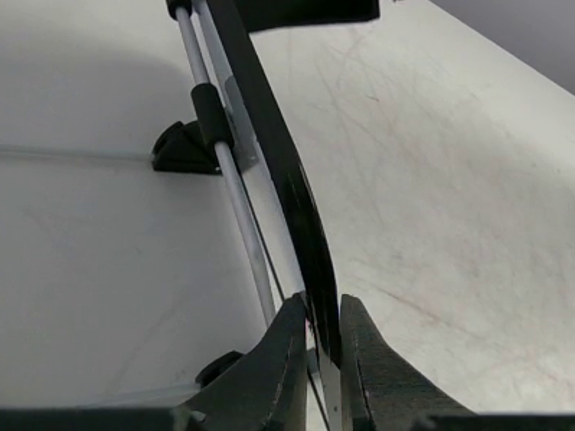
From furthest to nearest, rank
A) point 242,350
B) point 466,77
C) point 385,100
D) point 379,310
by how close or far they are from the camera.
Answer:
point 466,77 → point 385,100 → point 379,310 → point 242,350

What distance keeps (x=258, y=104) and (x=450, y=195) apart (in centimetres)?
38.3

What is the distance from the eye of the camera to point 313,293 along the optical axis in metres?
0.124

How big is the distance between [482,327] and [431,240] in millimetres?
78

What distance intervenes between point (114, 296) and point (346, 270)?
0.495 ft

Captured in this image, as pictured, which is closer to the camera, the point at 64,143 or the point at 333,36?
the point at 64,143

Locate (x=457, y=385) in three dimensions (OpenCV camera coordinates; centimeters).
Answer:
(11.0, 11.0, 35.3)

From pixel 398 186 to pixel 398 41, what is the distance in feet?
0.800

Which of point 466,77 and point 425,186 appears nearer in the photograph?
point 425,186

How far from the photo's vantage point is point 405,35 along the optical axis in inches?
25.40

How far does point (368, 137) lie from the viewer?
0.483 m

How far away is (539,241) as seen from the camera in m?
0.502

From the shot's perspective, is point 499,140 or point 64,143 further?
point 499,140

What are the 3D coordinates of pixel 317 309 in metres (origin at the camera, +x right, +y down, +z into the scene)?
(0.007, 0.021, 0.124)

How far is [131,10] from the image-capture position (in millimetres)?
448

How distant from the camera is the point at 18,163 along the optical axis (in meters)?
0.319

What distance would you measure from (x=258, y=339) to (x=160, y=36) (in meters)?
0.254

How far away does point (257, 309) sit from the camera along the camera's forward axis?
0.325 metres

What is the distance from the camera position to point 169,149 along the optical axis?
0.354 m

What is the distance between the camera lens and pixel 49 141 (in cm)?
33.7

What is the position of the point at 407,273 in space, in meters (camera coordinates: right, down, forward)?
(0.086, 0.041, 0.398)

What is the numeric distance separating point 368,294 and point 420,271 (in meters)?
0.058

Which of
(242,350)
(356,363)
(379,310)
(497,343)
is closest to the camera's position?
(356,363)
